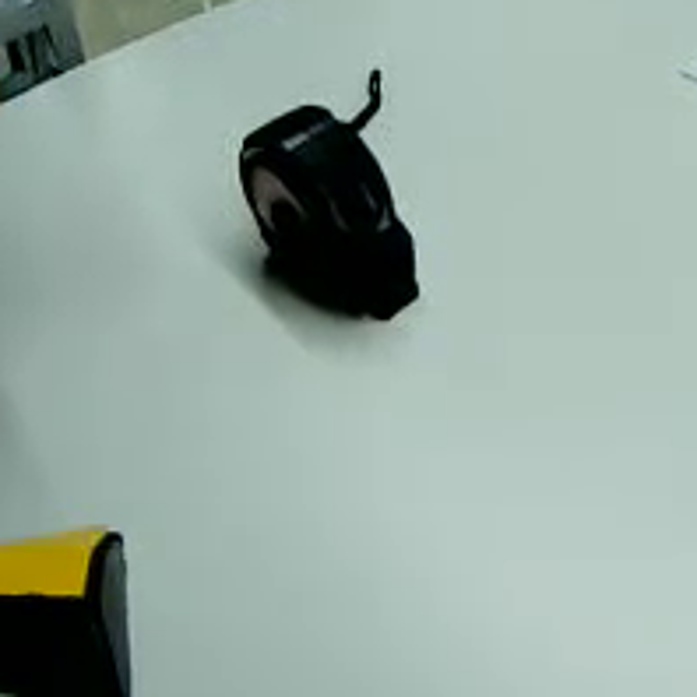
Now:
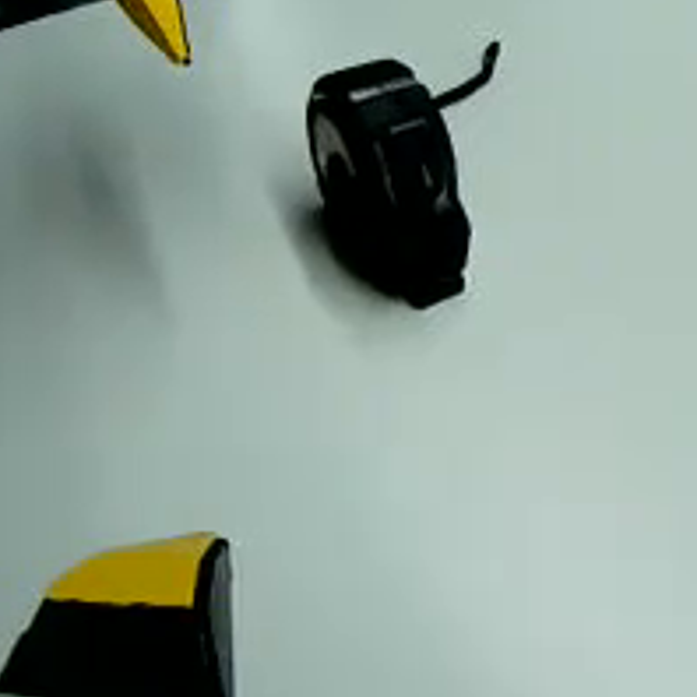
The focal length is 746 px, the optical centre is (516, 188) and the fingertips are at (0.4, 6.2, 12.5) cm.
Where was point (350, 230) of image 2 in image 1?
[303, 266]
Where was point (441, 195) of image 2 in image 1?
[384, 215]
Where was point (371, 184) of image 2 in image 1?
[321, 219]
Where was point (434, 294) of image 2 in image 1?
[395, 305]
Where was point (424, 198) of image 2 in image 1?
[370, 221]
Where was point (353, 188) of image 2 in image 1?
[303, 227]
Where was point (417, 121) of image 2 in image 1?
[346, 154]
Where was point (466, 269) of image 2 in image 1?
[417, 277]
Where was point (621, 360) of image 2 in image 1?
[572, 325]
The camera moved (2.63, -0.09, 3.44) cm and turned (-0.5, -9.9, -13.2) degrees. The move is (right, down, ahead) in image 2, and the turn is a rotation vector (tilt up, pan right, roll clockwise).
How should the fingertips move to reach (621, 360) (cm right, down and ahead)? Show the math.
Same point in image 1: (572, 325)
Lens distortion: small
With the camera's turn undone = (572, 325) rotated by (0.5, 9.9, 13.2) degrees = (670, 346)
Parallax in x = 670 − 621 = 49 px
Pixels from centre = 670 − 516 = 154 px
Depth = (focal length × move right − pixels from centre × move ahead) ÷ parallax = (746 × 2.63 − 154 × 3.44) ÷ 49 = (1961.98 − 529.76) ÷ 49 = 1432.22 ÷ 49 = 29.2 cm
Right of the camera ≈ 4.2 cm
Down from the camera ≈ 6.9 cm
From the fingertips = (right, down, depth) − fingertips = (4.2, 6.9, 29.2) − (0.4, 6.2, 12.5) = (3.8, 0.7, 16.7) cm
Would closing now pinch that exact spot? no
